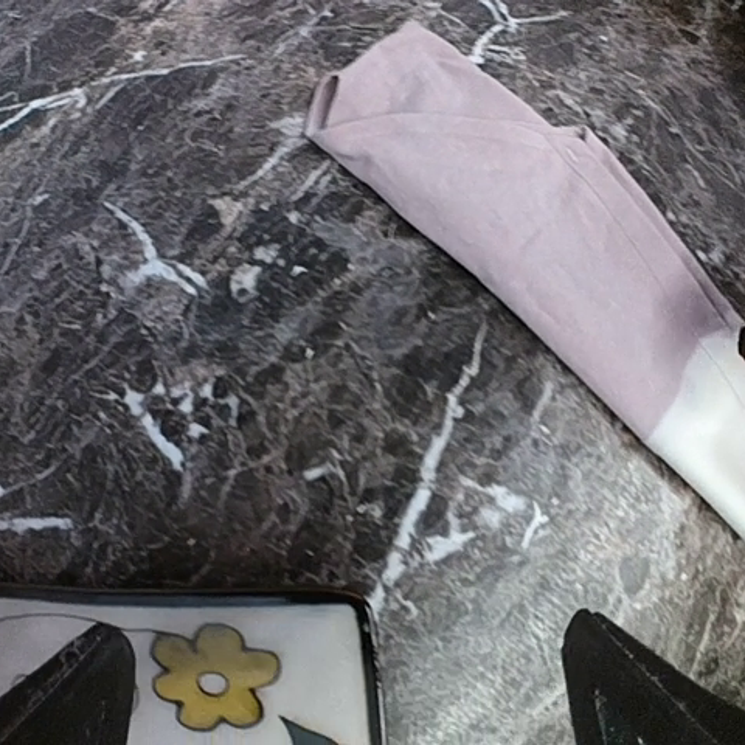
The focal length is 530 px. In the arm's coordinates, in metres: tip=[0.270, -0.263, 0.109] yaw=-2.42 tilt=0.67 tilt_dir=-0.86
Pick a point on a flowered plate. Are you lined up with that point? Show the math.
Flowered plate: at (266, 668)
Spot straight below the gripper: (348, 592)
Gap right in the picture ≈ -0.029 m
Gap up in the picture ≈ -0.030 m
Picture right, in the arm's axes = (cos(yaw), sin(yaw)) = (cos(-2.42), sin(-2.42)) = (-0.751, -0.661)
Picture up, in the arm's axes = (-sin(yaw), cos(yaw)) = (0.661, -0.751)
Move = gap right × picture right + gap up × picture up = -0.029 × (-0.751, -0.661) + (-0.030) × (0.661, -0.751) = (0.002, 0.042) m
New position = tip + move = (0.270, -0.263) + (0.002, 0.042) = (0.272, -0.221) m
Length of the move = √(0.002² + 0.042²) = 0.042 m
Lined up (within 0.02 m)? 0.042 ≥ 0.02, so no
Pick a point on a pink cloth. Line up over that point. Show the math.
Pink cloth: at (528, 200)
Spot straight below the gripper: (348, 592)
Gap right in the picture ≈ 0.083 m
Gap up in the picture ≈ 0.155 m
Picture right, in the arm's axes = (cos(yaw), sin(yaw)) = (cos(-2.42), sin(-2.42)) = (-0.751, -0.661)
Picture up, in the arm's axes = (-sin(yaw), cos(yaw)) = (0.661, -0.751)
Move = gap right × picture right + gap up × picture up = 0.083 × (-0.751, -0.661) + 0.155 × (0.661, -0.751) = (0.040, -0.171) m
New position = tip + move = (0.270, -0.263) + (0.040, -0.171) = (0.310, -0.434) m
Length of the move = √(0.040² + (-0.171)²) = 0.176 m
Lined up already (within 0.02 m)? 0.176 ≥ 0.02, so no
